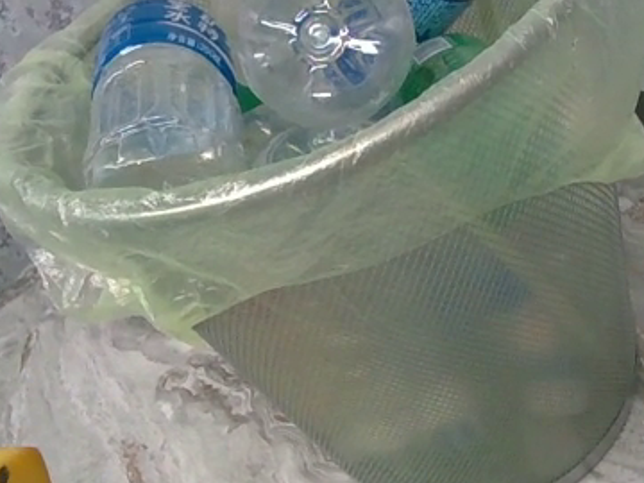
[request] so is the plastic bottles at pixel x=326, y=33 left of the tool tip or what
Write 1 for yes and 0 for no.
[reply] 1
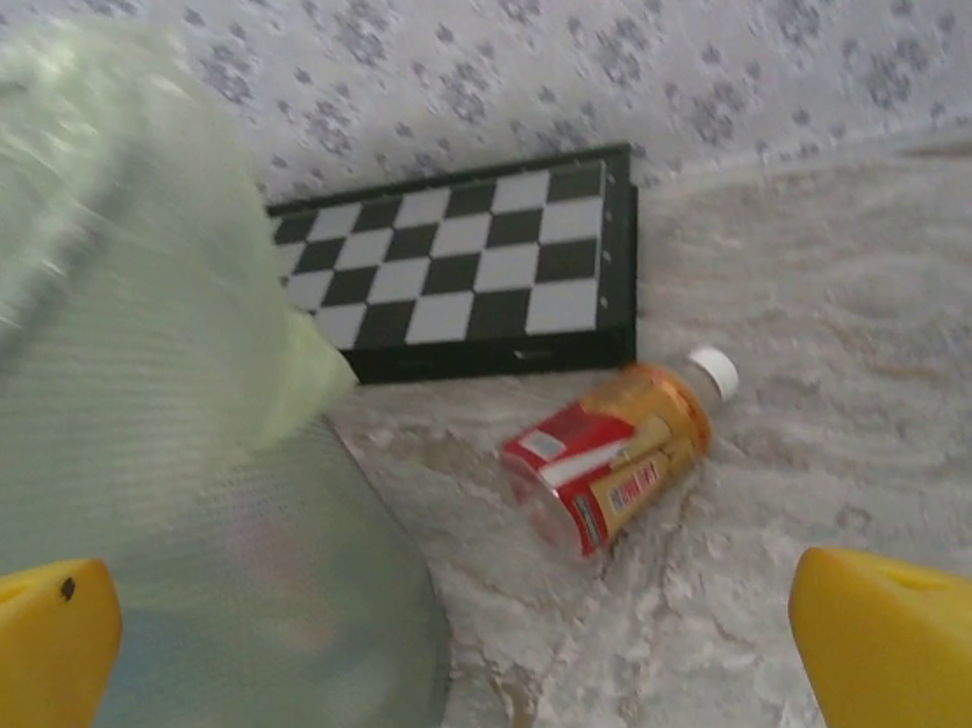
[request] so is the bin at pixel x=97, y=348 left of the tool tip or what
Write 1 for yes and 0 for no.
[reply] 1
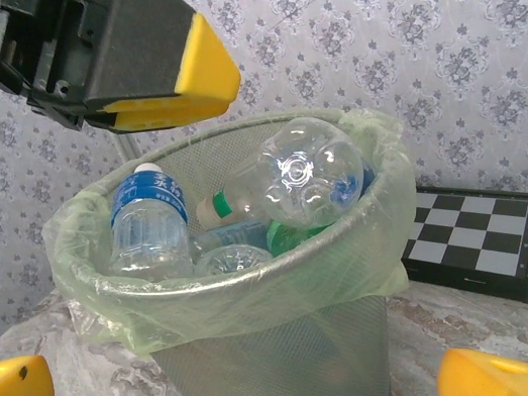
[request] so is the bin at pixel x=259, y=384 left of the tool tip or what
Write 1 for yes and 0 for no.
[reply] 0
